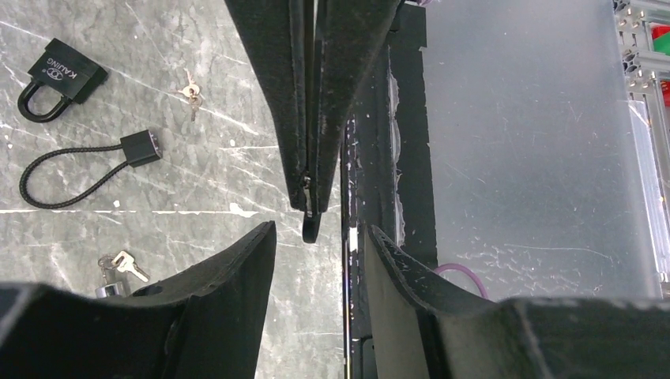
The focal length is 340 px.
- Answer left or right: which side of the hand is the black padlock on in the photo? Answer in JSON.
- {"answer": "left"}
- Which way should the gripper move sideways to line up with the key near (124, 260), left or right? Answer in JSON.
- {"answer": "left"}
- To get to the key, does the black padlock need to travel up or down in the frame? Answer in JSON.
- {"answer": "down"}
